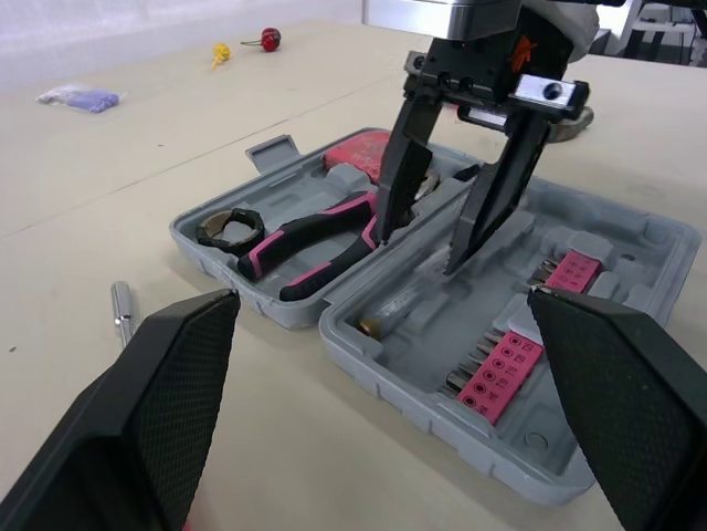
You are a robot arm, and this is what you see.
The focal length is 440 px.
What is the true 3D distance from the surface at (x=421, y=308) to the surface at (x=248, y=235)? Report lengths in millimetres. Just the number.
123

From this vantage point, how far off is the surface at (x=382, y=177)? Report lengths in millimetres. Just the number.
221

From the camera's point of view, which is nearer: the surface at (x=367, y=347) or the surface at (x=628, y=256)?
surface at (x=367, y=347)

Give an estimate of the distance between the surface at (x=367, y=347) and the surface at (x=578, y=19). Report lengths in millimetres. Just the number.
157

Judging by depth only, is the surface at (x=578, y=19) nearer to the viewer than the surface at (x=255, y=266)? (yes/no)
Yes

Report the depth difference of the surface at (x=248, y=235) with respect to the surface at (x=421, y=308). Report lengths in millimetres. Just the number.
59

How far is the surface at (x=628, y=256) from the surface at (x=382, y=177)? Report lengths in millimetres. Just the number.
149

